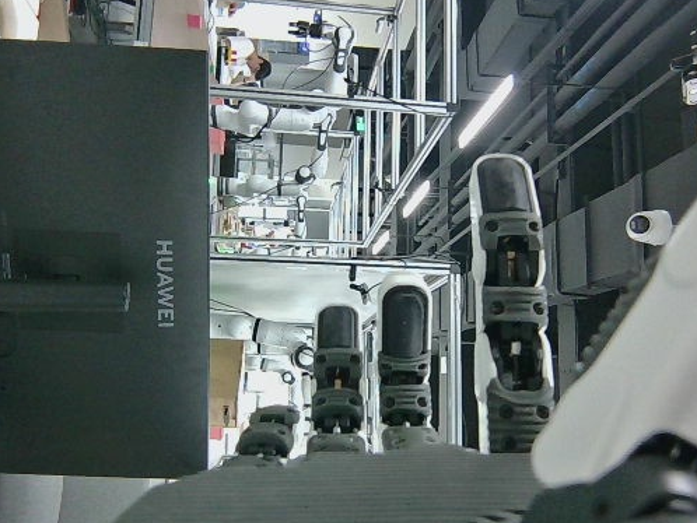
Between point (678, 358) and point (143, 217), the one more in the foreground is point (678, 358).
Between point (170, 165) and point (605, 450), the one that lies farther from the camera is point (170, 165).
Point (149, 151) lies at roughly 0.740 m from the camera.
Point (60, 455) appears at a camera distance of 0.812 m.
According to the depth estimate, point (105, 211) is 0.750 m from the camera.
